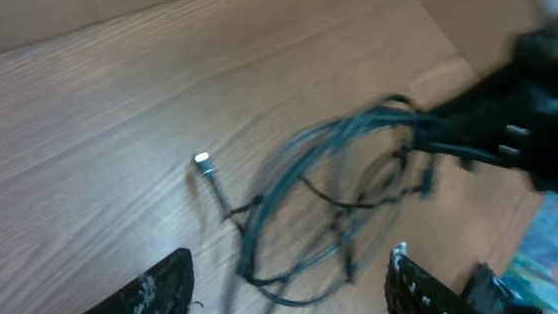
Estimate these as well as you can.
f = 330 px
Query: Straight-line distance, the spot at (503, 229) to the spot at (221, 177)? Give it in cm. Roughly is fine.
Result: about 63 cm
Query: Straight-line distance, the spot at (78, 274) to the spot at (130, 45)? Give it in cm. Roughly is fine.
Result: about 34 cm
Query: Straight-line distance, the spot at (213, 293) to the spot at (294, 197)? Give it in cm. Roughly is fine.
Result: about 19 cm
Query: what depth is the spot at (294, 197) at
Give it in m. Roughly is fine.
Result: about 0.54 m
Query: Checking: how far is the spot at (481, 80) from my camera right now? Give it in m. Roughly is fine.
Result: about 0.21 m
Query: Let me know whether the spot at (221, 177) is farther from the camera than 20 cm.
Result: yes
